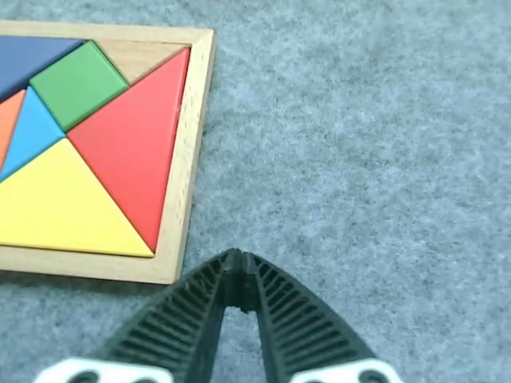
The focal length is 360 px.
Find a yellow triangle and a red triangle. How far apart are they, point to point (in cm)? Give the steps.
Yellow triangle: at (56, 205), depth ≈ 14.8 cm
Red triangle: at (124, 141), depth ≈ 15.6 cm
Gap across the image ≈ 3.7 cm
Depth gap = 15.6 - 14.8 = 0.8 cm
Total distance = √(gap across the image² + depth gap²) = √(3.7² + 0.8²) = 3.8 cm
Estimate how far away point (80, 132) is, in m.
0.158
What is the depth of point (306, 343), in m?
0.085
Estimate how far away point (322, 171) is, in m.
0.158
